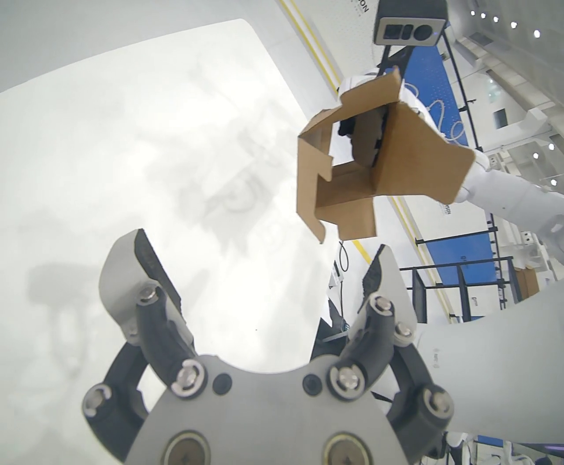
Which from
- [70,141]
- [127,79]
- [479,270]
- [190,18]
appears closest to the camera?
[70,141]

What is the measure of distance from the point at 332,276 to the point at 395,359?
156.8 centimetres

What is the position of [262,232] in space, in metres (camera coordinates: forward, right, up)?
(0.405, -0.014, 0.007)

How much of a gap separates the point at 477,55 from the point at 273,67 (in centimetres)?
481.6

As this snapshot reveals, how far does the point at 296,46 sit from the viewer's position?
2.100m

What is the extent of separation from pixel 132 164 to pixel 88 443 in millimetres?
299

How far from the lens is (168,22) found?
41.40 inches

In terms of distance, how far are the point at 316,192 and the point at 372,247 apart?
7.822 ft

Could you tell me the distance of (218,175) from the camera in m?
0.354

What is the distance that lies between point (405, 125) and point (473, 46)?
5.220 m

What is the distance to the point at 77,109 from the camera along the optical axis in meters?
0.223

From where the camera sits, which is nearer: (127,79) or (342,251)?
(127,79)

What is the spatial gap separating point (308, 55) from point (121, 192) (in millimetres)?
2856

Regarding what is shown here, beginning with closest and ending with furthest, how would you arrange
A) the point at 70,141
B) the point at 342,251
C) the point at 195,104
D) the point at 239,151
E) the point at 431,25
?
1. the point at 431,25
2. the point at 70,141
3. the point at 195,104
4. the point at 239,151
5. the point at 342,251

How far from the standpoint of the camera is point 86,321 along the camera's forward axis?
197mm

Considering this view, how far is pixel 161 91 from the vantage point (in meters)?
0.303

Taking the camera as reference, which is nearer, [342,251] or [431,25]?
[431,25]

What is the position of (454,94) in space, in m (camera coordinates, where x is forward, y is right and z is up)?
(2.169, 2.048, 1.575)

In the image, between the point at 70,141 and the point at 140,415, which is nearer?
the point at 140,415

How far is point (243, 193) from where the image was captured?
0.387 meters

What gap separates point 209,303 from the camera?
0.299 m

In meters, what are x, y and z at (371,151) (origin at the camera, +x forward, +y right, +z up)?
(0.190, 0.093, 0.077)

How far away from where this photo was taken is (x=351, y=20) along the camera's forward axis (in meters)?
2.040
